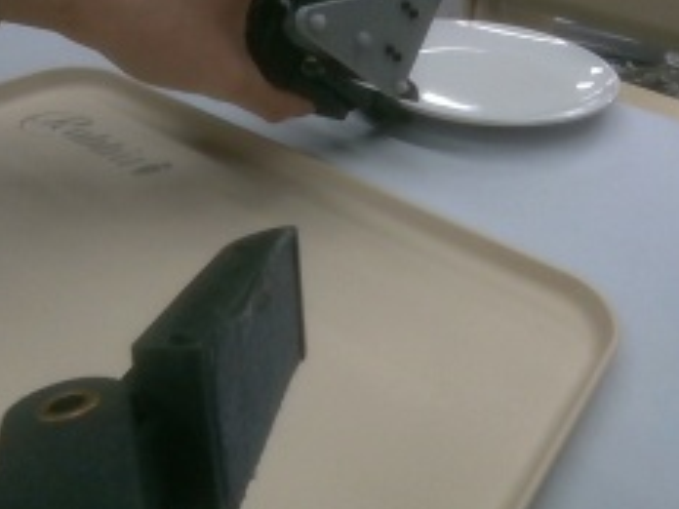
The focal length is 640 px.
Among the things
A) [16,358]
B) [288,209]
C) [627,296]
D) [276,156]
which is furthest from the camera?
[276,156]

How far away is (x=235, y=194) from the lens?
0.335m

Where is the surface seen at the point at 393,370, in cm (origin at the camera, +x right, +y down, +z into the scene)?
(2.1, 4.4, 24.3)

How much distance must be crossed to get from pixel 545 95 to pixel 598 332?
0.796 ft

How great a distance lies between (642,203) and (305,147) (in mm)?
196

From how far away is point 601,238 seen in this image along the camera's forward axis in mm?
311

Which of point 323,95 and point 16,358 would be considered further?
point 323,95

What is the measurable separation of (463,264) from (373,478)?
11.6 cm

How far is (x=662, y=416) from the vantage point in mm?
226

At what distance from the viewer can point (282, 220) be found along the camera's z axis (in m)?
0.317

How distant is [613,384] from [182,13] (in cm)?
23.2

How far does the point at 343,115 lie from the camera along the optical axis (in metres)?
0.350

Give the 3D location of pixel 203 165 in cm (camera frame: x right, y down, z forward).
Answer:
(-7.2, -4.8, 35.6)

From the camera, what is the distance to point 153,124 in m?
0.391

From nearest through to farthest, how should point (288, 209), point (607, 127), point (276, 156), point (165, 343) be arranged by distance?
point (165, 343), point (288, 209), point (276, 156), point (607, 127)

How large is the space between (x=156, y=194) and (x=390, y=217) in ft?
0.385

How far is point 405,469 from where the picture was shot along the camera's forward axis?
8.29 inches

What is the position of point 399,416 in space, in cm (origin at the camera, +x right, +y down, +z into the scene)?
(2.2, 5.7, 22.7)

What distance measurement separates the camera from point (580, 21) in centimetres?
154.9

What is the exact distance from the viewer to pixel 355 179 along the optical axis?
33.0 centimetres

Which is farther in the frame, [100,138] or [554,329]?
[100,138]

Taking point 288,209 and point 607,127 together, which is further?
point 607,127

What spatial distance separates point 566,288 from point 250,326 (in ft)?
0.707
